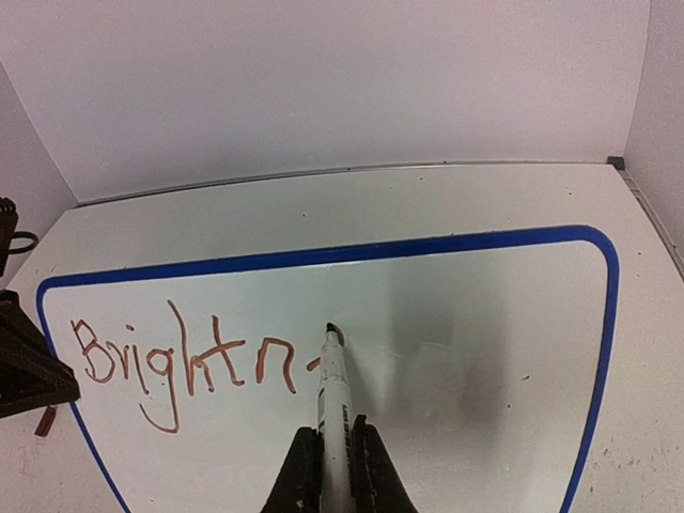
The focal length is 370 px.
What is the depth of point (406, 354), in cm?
14.5
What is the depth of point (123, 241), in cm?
56.2
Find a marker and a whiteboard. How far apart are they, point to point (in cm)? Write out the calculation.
Marker: pixel (339, 390), depth ≈ 11.2 cm
Whiteboard: pixel (481, 322), depth ≈ 13.7 cm
Offset across the image ≈ 5.9 cm
Depth offset = 13.7 - 11.2 = 2.5 cm
Straight-line distance = √(offset across the image² + depth offset²) = √(5.9² + 2.5²) = 6.4 cm
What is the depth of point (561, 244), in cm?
12.6
